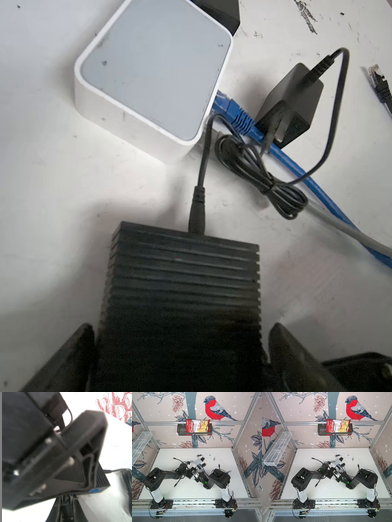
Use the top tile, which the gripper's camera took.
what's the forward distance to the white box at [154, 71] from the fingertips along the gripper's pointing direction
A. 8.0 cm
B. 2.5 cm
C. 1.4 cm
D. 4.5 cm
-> A. 8.0 cm
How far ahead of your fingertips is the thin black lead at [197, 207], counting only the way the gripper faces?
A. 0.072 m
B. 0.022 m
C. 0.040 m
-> C. 0.040 m
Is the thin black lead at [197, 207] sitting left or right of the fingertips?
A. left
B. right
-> B. right
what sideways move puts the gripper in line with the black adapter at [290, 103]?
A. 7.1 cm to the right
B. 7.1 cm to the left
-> A. 7.1 cm to the right
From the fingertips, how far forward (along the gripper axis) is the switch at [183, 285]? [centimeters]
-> 0.5 cm.
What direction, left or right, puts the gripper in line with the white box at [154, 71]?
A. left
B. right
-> A. left
